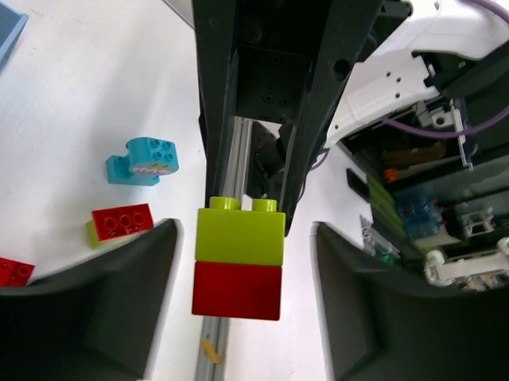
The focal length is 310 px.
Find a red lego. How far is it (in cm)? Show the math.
Pixel: (231, 290)
Edge pixels: (194, 288), (280, 293)
Span in the image = sqrt((280 - 194)**2 + (293 - 288)**2) = 86 px
Physical span ~ 3.1 cm
Depth = focal length * physical span / span in the image = 310 * 3.1 / 86 = 11.2 cm
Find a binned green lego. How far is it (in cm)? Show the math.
Pixel: (232, 234)
Edge pixels: (197, 228), (284, 233)
Span in the image = sqrt((284 - 197)**2 + (233 - 228)**2) = 87 px
Physical span ~ 3.1 cm
Depth = focal length * physical span / span in the image = 310 * 3.1 / 87 = 11.0 cm
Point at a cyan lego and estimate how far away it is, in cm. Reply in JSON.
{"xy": [151, 159], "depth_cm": 35.8}
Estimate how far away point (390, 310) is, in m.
0.063
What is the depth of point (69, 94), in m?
0.392
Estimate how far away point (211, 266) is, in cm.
11.2
